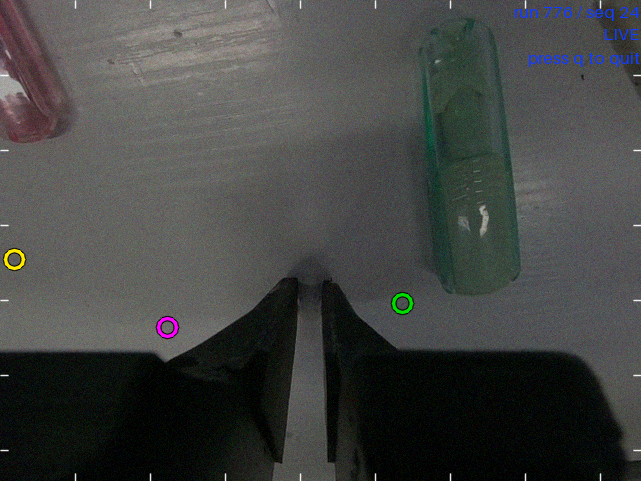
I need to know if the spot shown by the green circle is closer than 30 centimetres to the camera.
yes

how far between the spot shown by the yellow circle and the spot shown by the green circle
About 14.4 centimetres.

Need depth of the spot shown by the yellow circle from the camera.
It's 14.6 centimetres away.

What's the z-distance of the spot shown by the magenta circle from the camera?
That's 15.8 centimetres.

